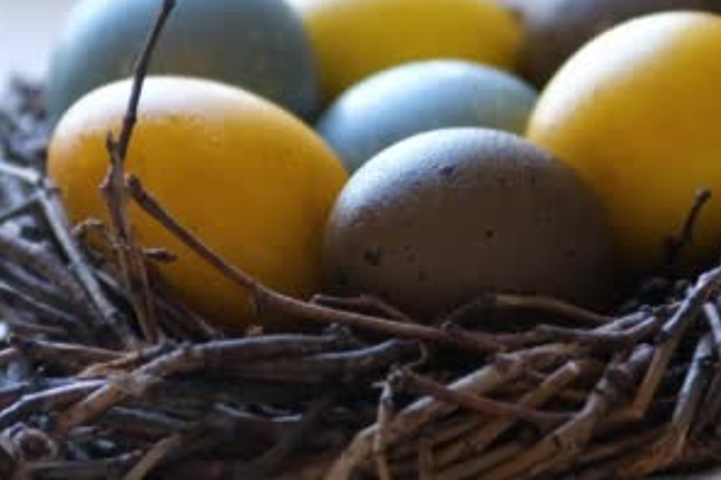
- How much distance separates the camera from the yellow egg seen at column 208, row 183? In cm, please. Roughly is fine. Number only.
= 61
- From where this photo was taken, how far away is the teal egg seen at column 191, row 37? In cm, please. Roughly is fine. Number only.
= 66
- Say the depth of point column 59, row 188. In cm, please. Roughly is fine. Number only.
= 63
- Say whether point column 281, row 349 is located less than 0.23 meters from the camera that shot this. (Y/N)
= N.
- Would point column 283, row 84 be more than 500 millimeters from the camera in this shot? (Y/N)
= Y.
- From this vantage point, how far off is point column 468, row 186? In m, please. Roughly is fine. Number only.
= 0.59
